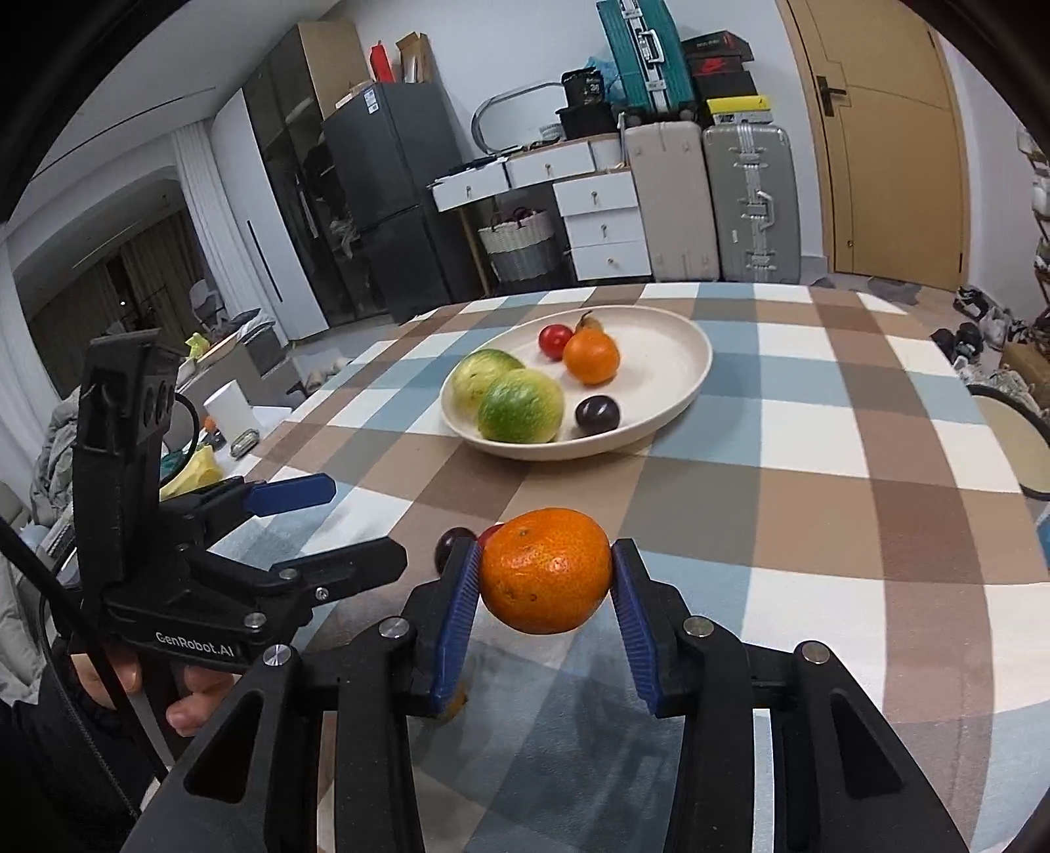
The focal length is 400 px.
**Question:** In a camera frame with z pointing forward, is the z-offset from the green fruit seen at (523,407) to the orange seen at (548,561) negative or positive?
1. negative 2. positive
**Answer:** 1. negative

**Question:** If this scene were split into depth-ordered layers for compositing, would the layer for the orange seen at (548,561) sit below the layer for the red tomato seen at (552,332)?
1. no 2. yes
**Answer:** 1. no

